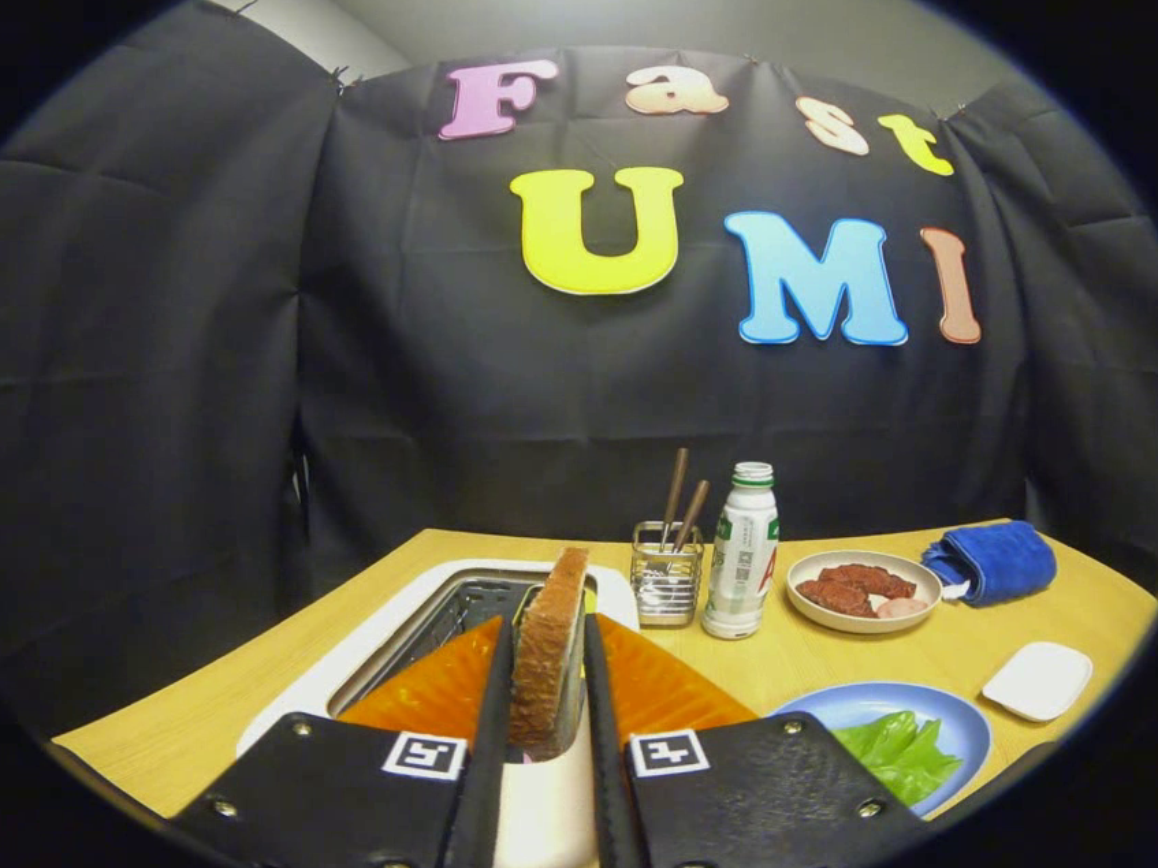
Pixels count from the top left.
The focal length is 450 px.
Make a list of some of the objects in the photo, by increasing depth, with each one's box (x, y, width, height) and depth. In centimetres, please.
- white bottle: [701, 462, 78, 176], 38.6 cm
- metal wire basket: [629, 521, 75, 106], 45.4 cm
- colorful foam letter: [725, 212, 183, 134], 68.2 cm
- colorful foam letter: [510, 167, 174, 128], 75.0 cm

